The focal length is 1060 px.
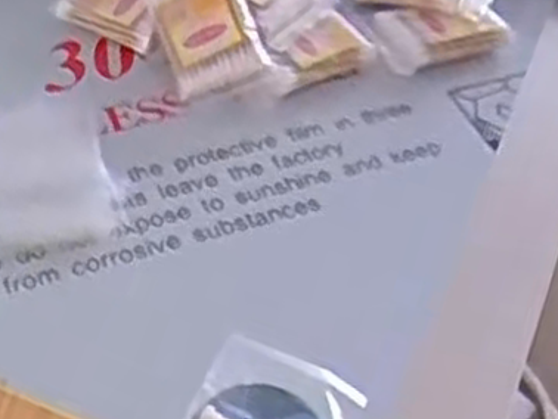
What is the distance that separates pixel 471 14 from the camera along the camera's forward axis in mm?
707

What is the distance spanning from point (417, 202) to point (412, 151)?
0.03 metres

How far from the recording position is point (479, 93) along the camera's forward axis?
27.25 inches

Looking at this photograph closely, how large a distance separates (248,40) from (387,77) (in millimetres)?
92

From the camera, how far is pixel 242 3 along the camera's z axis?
676 millimetres

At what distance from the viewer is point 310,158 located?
643 millimetres

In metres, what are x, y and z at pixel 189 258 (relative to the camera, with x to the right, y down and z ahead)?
(-0.050, 0.028, 0.594)

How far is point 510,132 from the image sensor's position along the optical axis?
26.69 inches

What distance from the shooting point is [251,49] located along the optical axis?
66.1 centimetres

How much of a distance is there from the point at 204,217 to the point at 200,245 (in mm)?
18

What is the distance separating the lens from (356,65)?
68.1 centimetres

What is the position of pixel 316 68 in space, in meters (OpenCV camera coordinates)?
(0.023, -0.089, 0.676)

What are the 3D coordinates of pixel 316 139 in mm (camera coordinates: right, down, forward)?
(22, -43, 653)

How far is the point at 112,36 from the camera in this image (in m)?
0.70

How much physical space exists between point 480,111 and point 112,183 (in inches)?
9.50

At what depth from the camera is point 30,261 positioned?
1.866 feet

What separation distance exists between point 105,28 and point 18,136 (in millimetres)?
115

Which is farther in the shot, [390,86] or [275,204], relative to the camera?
[390,86]

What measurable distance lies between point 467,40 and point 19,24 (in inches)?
11.61
